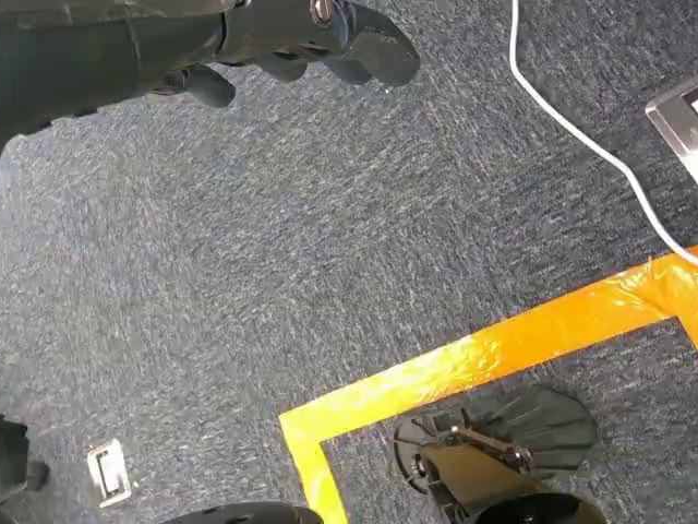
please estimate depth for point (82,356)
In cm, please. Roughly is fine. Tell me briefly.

In camera coordinates, point (82,356) has a depth of 103 centimeters.

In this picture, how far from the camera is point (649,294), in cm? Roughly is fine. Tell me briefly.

Point (649,294) lies at roughly 52 centimeters from the camera.

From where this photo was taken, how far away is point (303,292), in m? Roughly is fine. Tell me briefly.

Measured from the camera, point (303,292) is 0.73 meters away.

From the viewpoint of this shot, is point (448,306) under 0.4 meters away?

nope

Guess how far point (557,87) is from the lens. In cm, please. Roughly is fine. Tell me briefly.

The distance between the lens and point (557,87) is 57 centimeters.

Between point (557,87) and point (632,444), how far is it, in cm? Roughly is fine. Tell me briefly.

Going straight from point (632,444) to point (557,87) covers 41 centimeters.

